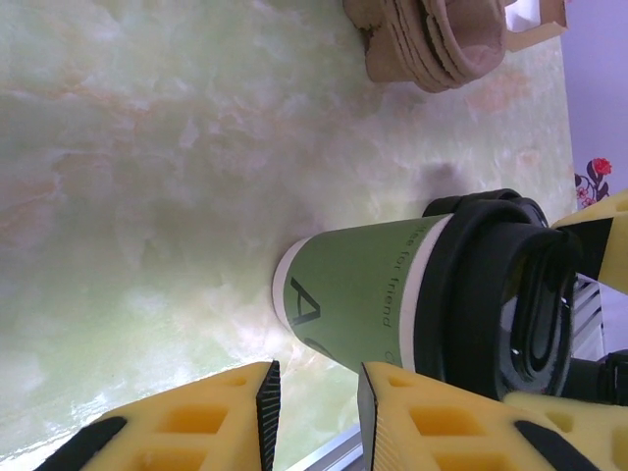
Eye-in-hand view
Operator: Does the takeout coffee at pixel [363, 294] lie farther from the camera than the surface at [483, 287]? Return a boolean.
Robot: True
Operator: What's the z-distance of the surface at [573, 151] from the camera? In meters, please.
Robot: 0.656 meters, roughly.
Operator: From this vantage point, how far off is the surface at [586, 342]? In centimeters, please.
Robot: Looks like 58.8 centimeters.
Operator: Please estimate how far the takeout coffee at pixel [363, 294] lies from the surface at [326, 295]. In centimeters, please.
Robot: My estimate is 2.4 centimeters.
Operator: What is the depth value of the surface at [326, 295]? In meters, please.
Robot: Its depth is about 0.164 meters.
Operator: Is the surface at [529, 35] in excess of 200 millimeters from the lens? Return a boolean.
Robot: True
